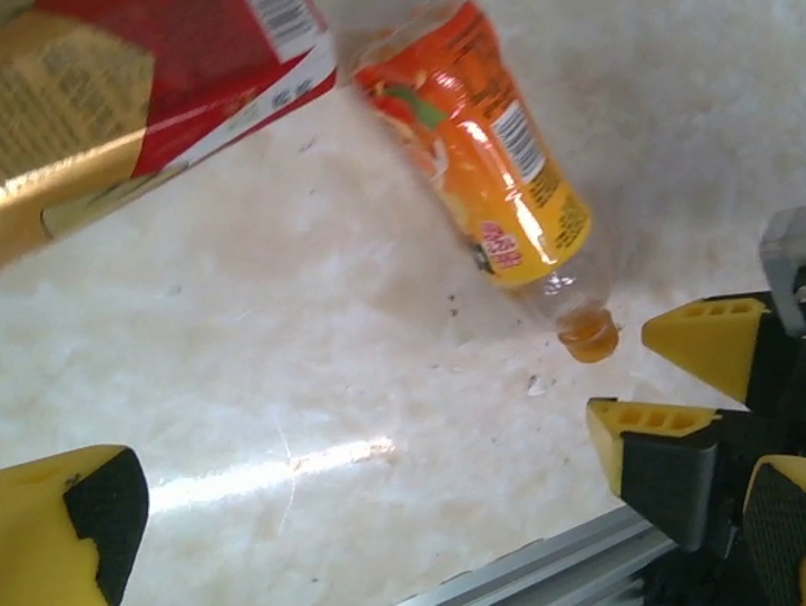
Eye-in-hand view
How far ahead along the tool axis is the bottle located at <431, 74> from the TCP?
(1) 25 cm (2) 18 cm
Answer: 2
how do i move the hand so it points straight at the bottle located at <431, 74>, left/right and up/down
(1) left: 1 cm; down: 3 cm (2) left: 1 cm; up: 3 cm
Answer: 2
